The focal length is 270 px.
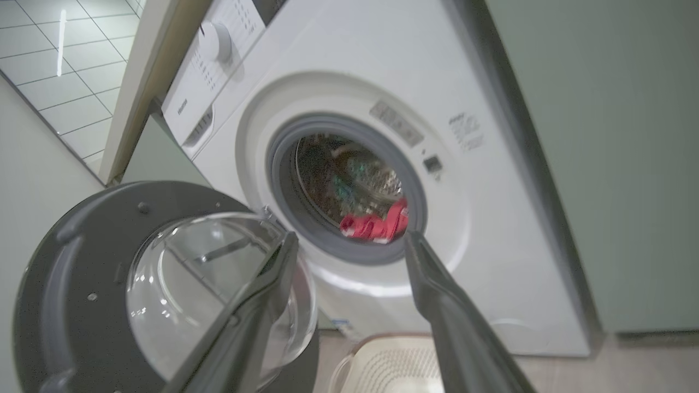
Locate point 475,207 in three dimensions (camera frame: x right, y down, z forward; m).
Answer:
(0.188, -0.018, 0.399)

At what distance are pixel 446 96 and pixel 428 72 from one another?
0.120 feet

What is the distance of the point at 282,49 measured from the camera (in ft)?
1.257

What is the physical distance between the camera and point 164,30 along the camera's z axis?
0.436 m

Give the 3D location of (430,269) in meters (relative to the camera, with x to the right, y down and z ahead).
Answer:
(0.026, 0.016, 0.085)

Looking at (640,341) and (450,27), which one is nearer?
(450,27)

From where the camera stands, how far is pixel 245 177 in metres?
0.609

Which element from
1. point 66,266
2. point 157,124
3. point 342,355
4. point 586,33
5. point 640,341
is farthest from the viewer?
point 342,355

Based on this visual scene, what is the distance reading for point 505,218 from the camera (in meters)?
0.388

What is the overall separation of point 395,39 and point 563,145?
0.240m

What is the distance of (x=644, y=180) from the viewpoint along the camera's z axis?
0.300 meters

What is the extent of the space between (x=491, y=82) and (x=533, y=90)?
0.047 m

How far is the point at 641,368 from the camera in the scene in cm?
44.2

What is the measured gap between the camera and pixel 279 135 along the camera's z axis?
496mm

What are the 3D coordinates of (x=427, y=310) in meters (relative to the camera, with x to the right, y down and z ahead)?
(0.024, 0.028, 0.082)

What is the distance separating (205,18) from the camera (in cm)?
42.2

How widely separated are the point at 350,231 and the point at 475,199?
0.354 m

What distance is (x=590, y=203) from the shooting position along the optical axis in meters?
0.340

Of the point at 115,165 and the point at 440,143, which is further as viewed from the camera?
the point at 115,165

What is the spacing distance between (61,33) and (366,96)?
145.7 centimetres

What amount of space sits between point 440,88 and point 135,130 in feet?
2.492

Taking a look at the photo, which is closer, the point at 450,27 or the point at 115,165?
the point at 450,27

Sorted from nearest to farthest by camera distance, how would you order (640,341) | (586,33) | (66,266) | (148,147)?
(586,33)
(66,266)
(640,341)
(148,147)
